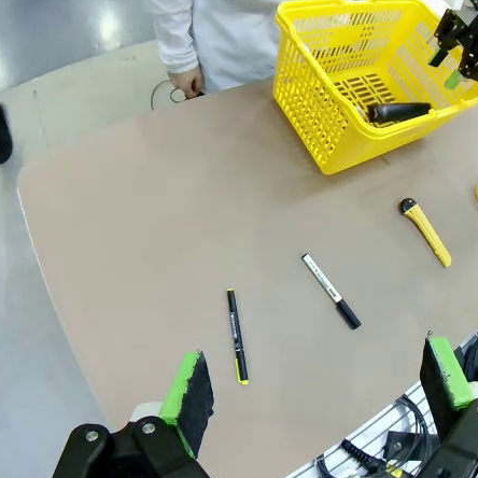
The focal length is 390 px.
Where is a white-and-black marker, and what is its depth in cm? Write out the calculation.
Position in the image: (341, 305)
Endpoints: (305, 254), (357, 327)
Apparent size = sqrt((357 - 305)**2 + (327 - 254)**2) = 90 px
Real size ~ 13.6 cm
Distance from the camera = focal length * real size / apparent size = 390 * 13.6 / 90 = 58.9 cm
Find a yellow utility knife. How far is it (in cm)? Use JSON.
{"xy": [410, 209], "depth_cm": 66.8}
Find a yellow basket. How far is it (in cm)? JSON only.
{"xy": [353, 55], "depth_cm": 70.2}
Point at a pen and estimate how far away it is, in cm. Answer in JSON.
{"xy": [240, 362], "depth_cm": 51.0}
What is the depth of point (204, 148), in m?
0.607
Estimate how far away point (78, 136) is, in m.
1.462
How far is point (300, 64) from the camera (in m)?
0.523
